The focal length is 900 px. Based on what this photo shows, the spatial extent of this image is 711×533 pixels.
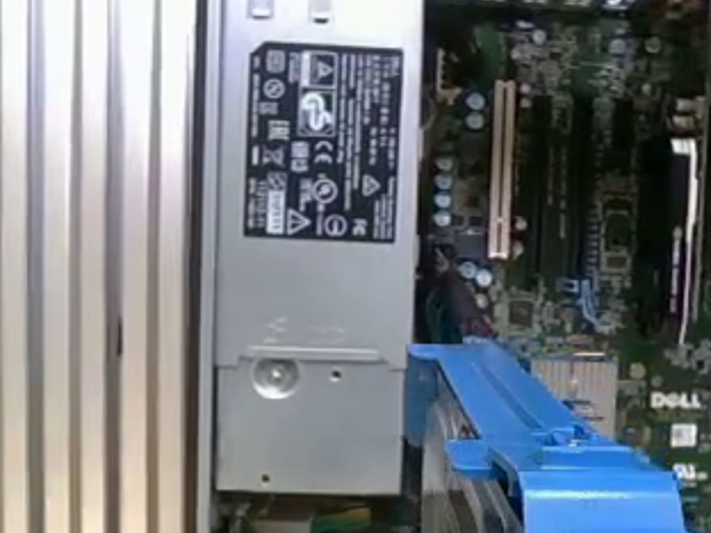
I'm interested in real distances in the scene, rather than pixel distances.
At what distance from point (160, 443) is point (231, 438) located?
19.4 centimetres

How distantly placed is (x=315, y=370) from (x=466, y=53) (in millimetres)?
205

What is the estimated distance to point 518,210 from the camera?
43.8 centimetres

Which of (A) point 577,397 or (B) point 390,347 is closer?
(B) point 390,347

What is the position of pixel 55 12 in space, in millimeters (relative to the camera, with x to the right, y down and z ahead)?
(-152, -129, 476)

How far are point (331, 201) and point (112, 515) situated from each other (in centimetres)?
27.1

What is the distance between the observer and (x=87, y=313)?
48.0 centimetres

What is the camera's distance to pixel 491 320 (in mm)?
442

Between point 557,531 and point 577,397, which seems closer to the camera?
point 557,531

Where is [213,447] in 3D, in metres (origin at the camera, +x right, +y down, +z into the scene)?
(-0.047, 0.061, 0.306)

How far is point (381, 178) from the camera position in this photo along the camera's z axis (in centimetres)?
29.9

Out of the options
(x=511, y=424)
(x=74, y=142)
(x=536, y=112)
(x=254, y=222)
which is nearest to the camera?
(x=511, y=424)

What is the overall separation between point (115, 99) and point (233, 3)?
7.78 inches

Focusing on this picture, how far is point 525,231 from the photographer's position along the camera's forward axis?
43.8cm

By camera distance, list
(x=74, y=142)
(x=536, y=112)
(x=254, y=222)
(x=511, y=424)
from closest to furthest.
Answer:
(x=511, y=424), (x=254, y=222), (x=536, y=112), (x=74, y=142)

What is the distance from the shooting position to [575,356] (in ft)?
1.43

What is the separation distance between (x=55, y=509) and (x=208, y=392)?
0.23m

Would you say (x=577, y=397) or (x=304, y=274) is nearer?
(x=304, y=274)

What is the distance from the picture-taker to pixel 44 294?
1.576ft

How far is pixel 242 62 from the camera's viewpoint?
0.30 meters

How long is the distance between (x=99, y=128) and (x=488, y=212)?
20.6cm

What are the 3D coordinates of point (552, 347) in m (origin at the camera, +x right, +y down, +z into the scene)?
(0.099, 0.041, 0.440)

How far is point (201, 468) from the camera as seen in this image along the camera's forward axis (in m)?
0.30
